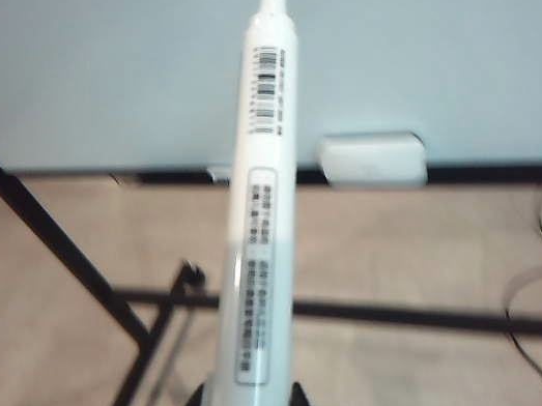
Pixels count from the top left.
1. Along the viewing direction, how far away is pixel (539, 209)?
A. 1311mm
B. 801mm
A.
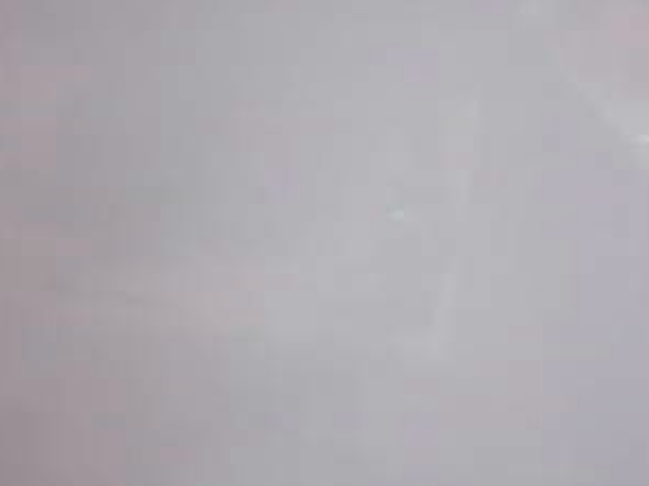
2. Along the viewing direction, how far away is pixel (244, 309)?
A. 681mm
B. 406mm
B.
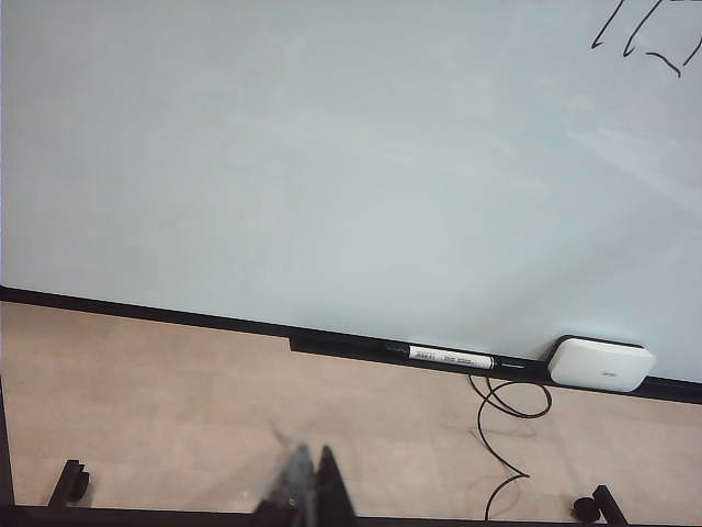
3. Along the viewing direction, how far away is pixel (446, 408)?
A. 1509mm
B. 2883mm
A.
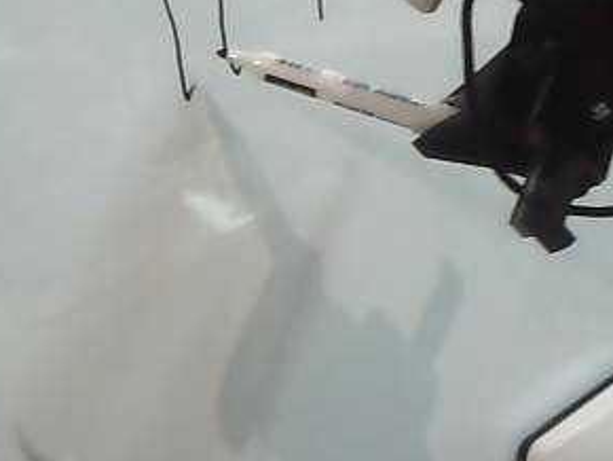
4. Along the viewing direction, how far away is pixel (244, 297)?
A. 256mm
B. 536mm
B.
